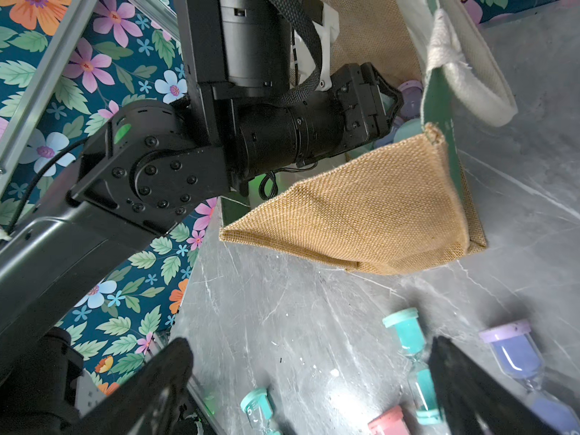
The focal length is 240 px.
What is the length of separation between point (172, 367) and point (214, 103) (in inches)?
4.88

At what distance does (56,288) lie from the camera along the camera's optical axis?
0.149 meters

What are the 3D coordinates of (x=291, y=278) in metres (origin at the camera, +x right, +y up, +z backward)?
(0.005, -0.105, -0.453)

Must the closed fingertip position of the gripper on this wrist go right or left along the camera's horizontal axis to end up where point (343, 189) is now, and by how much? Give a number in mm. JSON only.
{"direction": "right", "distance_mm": 33}

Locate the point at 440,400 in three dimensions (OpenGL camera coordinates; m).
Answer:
(0.053, -0.060, -0.084)

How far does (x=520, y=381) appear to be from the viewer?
0.232 metres

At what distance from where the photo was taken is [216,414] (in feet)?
1.578

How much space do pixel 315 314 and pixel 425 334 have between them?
0.162 meters

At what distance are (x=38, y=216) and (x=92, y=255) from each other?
3.4 cm

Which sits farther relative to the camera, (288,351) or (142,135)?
(288,351)

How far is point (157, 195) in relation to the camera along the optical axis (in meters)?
0.143

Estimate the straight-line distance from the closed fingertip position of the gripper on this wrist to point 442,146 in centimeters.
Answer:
11.0

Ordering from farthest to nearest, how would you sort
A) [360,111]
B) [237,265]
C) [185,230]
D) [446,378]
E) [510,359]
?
1. [185,230]
2. [237,265]
3. [510,359]
4. [360,111]
5. [446,378]

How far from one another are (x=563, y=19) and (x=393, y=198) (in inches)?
14.32

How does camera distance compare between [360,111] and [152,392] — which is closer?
[152,392]

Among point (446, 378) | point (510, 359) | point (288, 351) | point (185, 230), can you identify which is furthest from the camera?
point (185, 230)

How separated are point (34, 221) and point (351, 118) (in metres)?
0.219

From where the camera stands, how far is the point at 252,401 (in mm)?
390

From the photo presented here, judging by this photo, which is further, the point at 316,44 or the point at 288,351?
the point at 288,351

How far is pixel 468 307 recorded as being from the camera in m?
0.273

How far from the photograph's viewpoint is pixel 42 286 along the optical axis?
0.477 feet

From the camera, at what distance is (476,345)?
26.0cm

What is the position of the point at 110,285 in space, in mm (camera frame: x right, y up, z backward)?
(-447, -156, -636)

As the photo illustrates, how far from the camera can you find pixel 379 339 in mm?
327

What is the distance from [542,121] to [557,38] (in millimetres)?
112

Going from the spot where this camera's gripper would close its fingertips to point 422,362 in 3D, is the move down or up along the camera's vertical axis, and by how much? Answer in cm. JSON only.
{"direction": "down", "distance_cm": 11.3}

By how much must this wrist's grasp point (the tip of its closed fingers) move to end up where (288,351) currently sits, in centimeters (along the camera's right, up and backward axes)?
(-0.7, -16.1, -31.9)
